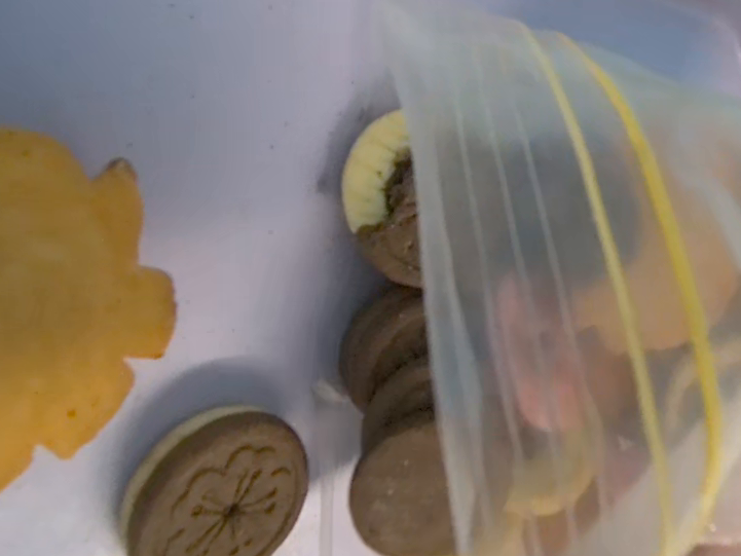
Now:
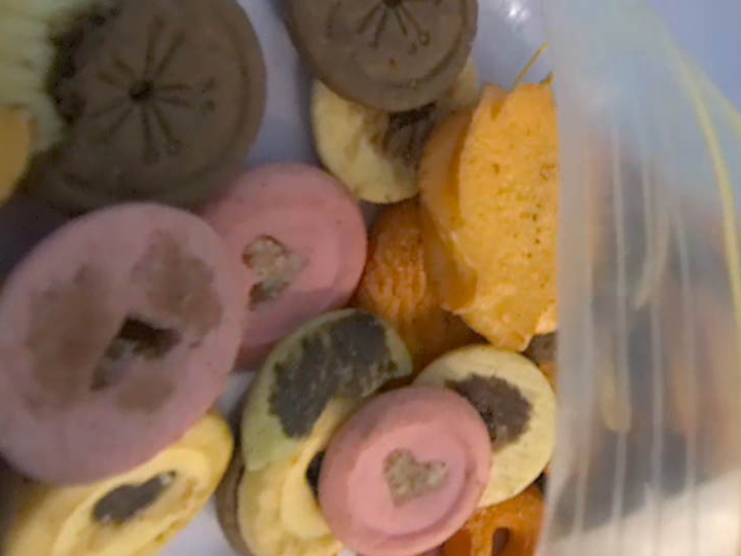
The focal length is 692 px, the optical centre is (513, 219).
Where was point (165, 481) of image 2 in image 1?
moved
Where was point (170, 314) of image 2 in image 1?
moved
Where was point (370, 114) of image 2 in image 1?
moved
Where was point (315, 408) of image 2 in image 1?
moved
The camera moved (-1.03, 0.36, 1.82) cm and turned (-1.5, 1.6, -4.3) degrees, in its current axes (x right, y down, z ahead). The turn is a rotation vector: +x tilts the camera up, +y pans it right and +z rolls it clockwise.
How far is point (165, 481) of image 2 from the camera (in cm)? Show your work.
Same point in image 1: it moved, so can't triangulate
Depth ≈ 9.7 cm
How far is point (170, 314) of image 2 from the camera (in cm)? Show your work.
Same point in image 1: it moved, so can't triangulate
Depth ≈ 8.4 cm
